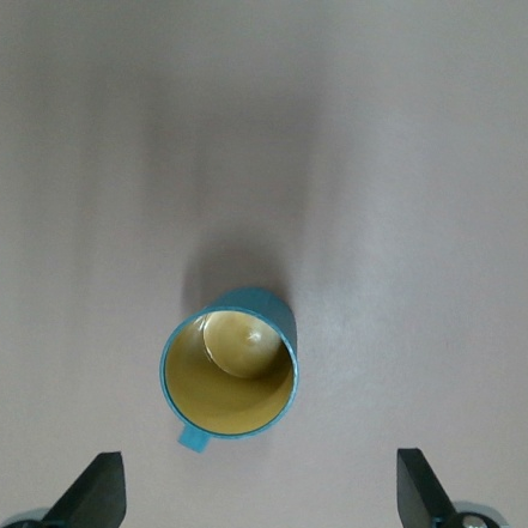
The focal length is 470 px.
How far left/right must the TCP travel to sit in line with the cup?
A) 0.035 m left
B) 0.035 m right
A)
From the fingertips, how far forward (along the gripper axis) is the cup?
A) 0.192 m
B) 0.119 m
A)
